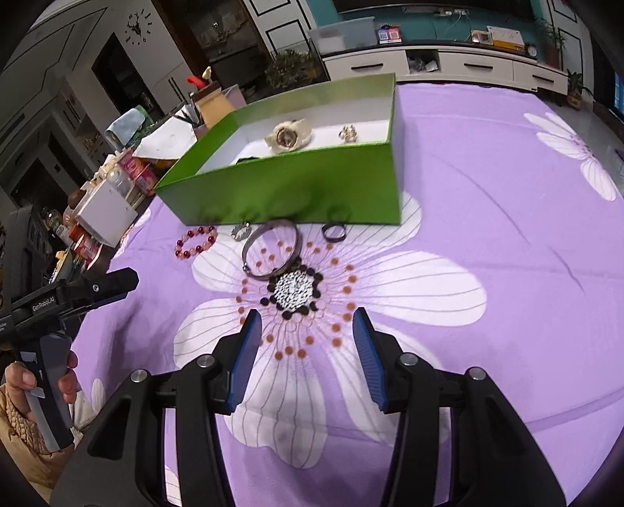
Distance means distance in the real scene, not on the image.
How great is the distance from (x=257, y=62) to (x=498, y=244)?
4.15 m

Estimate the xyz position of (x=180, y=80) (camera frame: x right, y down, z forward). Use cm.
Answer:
(-144.0, -195.7, 188.8)

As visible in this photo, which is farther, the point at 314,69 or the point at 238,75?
the point at 238,75

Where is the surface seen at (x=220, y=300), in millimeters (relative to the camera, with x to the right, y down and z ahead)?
(-77, 41, 199)

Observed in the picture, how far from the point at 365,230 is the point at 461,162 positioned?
13.6cm

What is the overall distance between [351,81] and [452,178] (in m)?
0.19

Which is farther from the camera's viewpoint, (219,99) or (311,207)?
(219,99)

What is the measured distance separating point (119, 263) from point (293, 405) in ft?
1.31

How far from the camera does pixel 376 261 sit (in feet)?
0.56

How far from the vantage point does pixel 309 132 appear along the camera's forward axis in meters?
0.31

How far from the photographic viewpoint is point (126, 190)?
492mm

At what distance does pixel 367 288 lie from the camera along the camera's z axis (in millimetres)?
160

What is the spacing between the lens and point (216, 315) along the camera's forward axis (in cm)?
19.1

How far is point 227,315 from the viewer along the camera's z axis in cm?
18.7

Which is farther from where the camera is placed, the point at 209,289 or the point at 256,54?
the point at 256,54

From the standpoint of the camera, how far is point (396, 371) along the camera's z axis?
0.238 feet

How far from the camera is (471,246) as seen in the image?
147 millimetres
